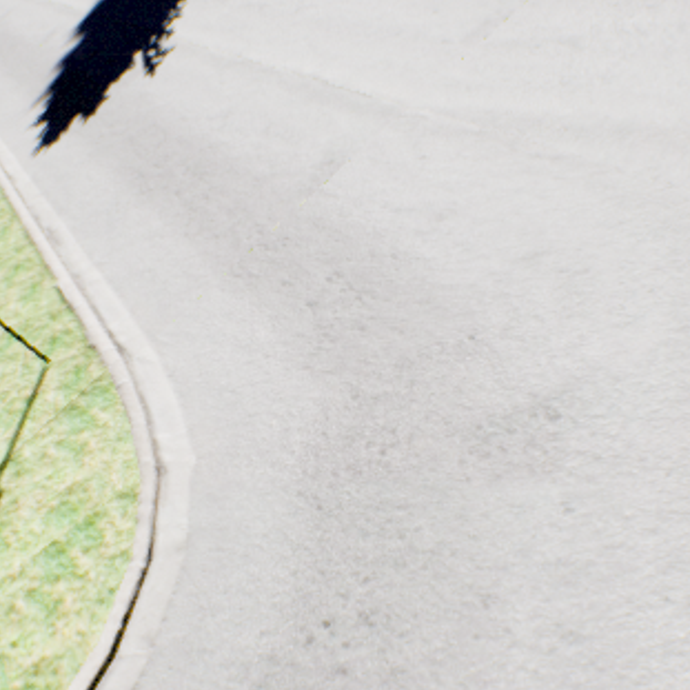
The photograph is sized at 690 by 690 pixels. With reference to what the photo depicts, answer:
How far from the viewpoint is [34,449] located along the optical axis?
24.4 ft

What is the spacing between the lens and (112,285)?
9146 mm

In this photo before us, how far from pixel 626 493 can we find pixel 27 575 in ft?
16.6

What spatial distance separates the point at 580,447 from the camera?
465 cm

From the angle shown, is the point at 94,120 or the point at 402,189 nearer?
the point at 402,189

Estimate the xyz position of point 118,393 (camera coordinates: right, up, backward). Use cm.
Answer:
(-238, -52, -733)

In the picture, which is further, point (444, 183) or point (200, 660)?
point (444, 183)

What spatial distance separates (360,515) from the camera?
201 inches

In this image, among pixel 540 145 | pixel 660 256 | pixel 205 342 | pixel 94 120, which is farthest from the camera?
pixel 94 120

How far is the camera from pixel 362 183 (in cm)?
782

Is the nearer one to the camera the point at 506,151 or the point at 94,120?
the point at 506,151

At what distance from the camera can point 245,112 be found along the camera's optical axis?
10472mm

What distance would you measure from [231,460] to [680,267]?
150 inches

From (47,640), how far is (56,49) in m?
17.5

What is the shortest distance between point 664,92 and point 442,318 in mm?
2861

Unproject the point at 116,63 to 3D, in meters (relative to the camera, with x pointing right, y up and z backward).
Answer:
(-4.96, 6.06, -15.28)

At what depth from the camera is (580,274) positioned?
556cm

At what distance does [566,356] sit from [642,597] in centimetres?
179

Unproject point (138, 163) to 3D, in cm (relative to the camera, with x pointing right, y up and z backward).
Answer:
(-330, 288, -1124)

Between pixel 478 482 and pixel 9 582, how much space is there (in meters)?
4.38

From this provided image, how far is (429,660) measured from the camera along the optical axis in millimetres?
4225

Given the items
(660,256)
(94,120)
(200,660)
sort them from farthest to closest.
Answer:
(94,120) > (660,256) > (200,660)

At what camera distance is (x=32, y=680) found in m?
5.44
